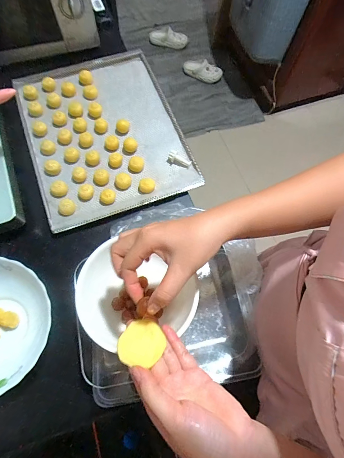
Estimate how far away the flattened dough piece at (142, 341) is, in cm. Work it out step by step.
Endpoints: (117, 343), (167, 342)
Actual span ≈ 5.4 cm
Span in the image = √((167 − 117)² + (343 − 342)²) = 50 px
Focal length ≈ 270 px
Depth = focal length × actual span / span in the image = 270 × 5.4 / 50 = 29.2 cm
